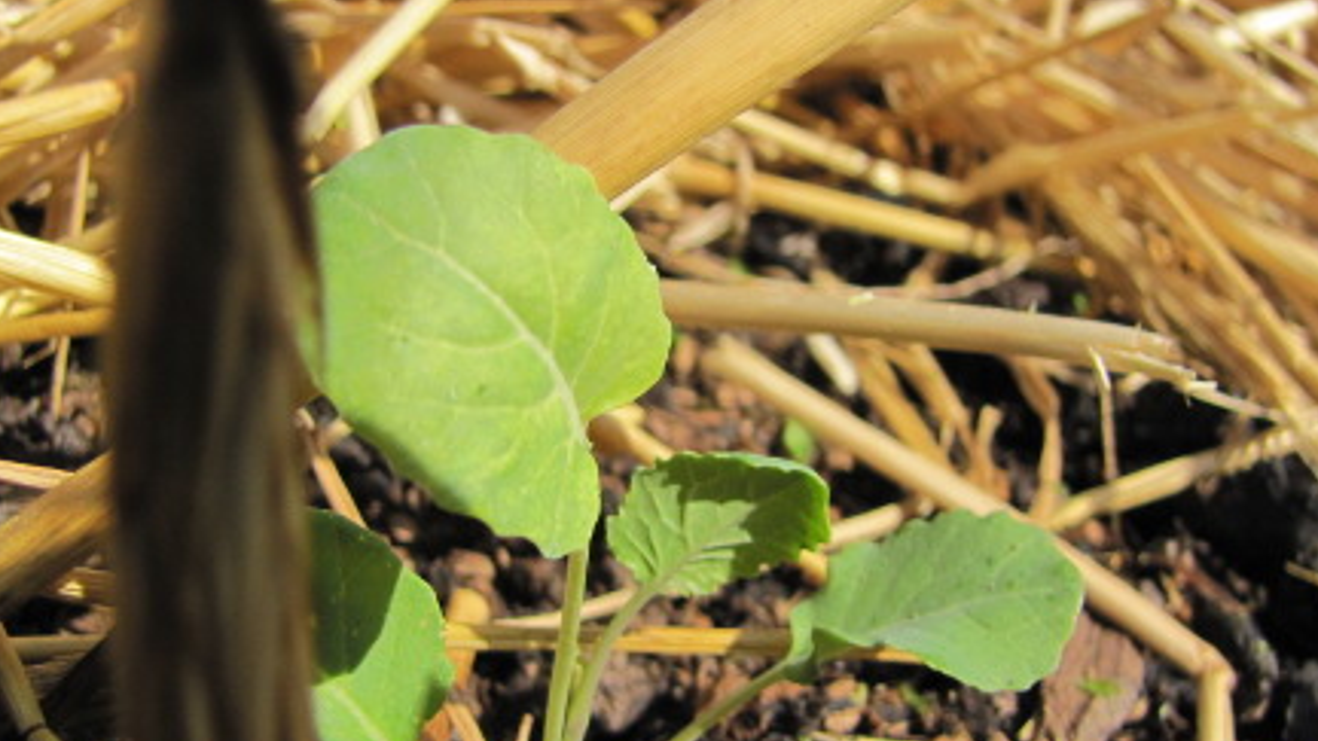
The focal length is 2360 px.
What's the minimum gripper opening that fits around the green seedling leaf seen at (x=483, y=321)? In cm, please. Probably around 2.9 centimeters.
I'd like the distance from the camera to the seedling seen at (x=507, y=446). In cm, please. I'd say 20.1 centimeters.
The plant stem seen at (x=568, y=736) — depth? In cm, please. Maybe 21.8 centimeters.
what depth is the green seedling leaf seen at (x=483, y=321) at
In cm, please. Around 19.9 centimeters.
